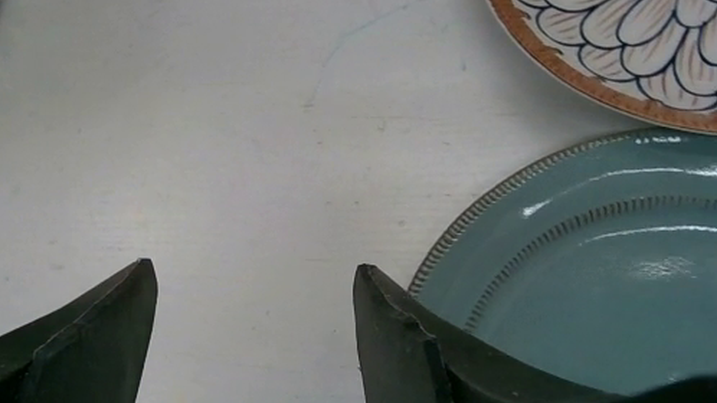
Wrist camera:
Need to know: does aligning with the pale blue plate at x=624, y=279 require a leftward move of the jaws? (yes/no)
No.
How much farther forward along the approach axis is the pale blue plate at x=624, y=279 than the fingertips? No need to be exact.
4 centimetres.
